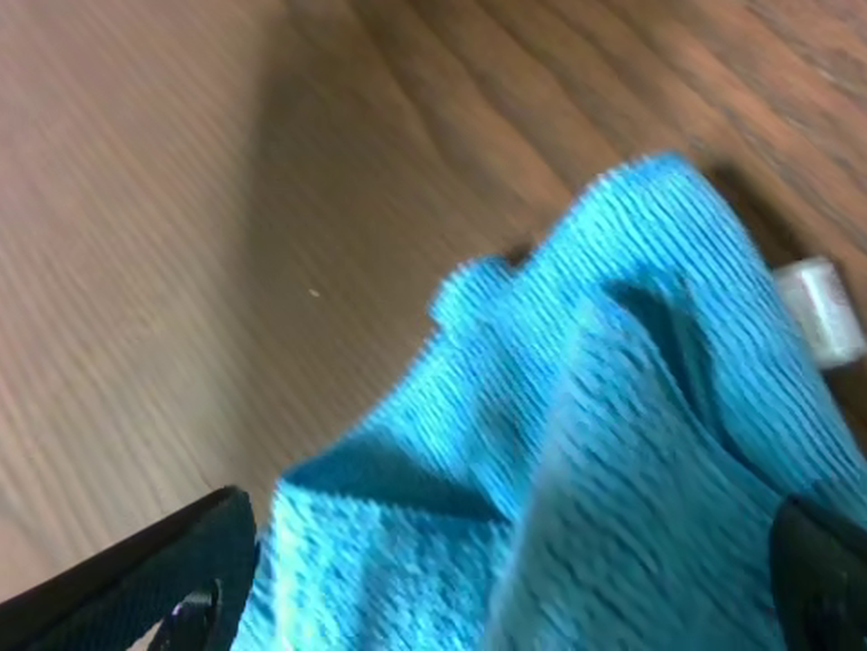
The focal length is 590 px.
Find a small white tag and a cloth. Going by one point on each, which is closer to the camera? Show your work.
Small white tag: pixel (811, 290), depth ≈ 13.0 cm
Cloth: pixel (535, 509), depth ≈ 10.1 cm
Depths: 10.1 < 13.0
Closer: cloth
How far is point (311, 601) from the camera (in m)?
0.12
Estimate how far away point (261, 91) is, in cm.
18.4
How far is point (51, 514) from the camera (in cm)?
19.3
